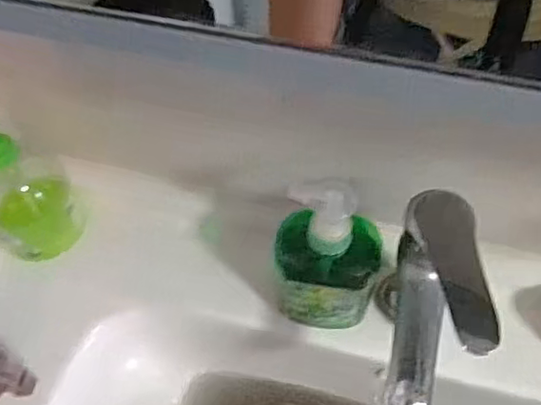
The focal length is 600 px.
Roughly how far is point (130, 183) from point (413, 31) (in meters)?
0.326

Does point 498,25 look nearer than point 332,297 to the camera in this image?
No

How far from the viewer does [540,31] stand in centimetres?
58.0

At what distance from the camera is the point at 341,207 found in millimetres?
400

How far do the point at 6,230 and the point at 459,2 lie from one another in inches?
18.83

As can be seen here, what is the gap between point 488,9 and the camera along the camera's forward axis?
0.580m

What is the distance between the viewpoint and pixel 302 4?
21.90 inches

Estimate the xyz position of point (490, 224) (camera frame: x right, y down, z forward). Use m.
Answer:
(0.195, 0.020, 0.536)

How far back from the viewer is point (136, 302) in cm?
58.6

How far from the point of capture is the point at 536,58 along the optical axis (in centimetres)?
59.1

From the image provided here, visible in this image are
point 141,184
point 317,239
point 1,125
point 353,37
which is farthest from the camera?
point 353,37

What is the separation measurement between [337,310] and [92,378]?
0.236m

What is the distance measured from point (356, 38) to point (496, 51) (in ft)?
0.510

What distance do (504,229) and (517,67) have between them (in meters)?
0.171

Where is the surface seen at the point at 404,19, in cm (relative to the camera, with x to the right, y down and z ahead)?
(13.7, -18.7, 62.5)

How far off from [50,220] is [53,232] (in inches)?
0.47

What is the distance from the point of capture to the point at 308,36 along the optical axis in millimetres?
568

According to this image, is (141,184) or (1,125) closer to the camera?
(1,125)

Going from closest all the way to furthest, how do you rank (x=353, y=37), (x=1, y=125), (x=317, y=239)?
(x=317, y=239)
(x=1, y=125)
(x=353, y=37)

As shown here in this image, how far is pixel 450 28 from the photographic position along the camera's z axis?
606 mm

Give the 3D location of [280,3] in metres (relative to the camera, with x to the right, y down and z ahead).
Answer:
(0.009, -0.182, 0.557)

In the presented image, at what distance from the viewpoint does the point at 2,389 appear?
49.3cm
